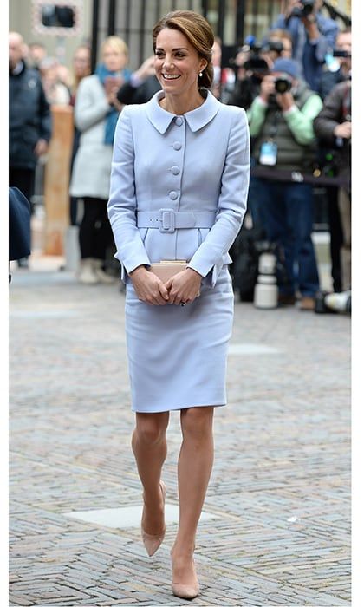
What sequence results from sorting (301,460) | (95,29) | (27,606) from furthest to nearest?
(95,29), (301,460), (27,606)

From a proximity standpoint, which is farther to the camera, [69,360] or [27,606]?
[69,360]

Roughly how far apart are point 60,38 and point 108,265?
17224 mm

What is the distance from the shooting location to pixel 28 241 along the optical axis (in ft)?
15.2

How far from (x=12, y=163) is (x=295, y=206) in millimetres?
4008

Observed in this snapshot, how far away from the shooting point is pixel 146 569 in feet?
17.4

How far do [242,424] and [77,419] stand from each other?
0.93 metres

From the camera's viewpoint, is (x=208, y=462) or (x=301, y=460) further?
(x=301, y=460)

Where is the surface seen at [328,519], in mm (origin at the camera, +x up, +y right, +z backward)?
(-888, 600, -6070)

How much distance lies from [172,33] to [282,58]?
899 centimetres

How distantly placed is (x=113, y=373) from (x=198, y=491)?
499cm

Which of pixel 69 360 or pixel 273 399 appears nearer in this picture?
pixel 273 399

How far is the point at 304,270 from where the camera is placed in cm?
1391

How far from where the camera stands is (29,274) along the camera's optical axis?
17.8 metres

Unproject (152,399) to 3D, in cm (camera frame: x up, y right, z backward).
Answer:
(-33, -10, -516)

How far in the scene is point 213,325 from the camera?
5.14 meters

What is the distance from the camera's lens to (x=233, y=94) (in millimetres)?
14352

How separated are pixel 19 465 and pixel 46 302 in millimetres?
7585

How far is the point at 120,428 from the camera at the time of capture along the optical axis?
317 inches

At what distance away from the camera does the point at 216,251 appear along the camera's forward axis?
16.6ft

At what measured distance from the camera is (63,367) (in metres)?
10.3

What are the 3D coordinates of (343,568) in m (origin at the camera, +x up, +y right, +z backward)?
(-0.95, 0.58, -5.31)

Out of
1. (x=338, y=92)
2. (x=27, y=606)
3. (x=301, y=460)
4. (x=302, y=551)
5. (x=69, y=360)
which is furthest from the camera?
(x=338, y=92)
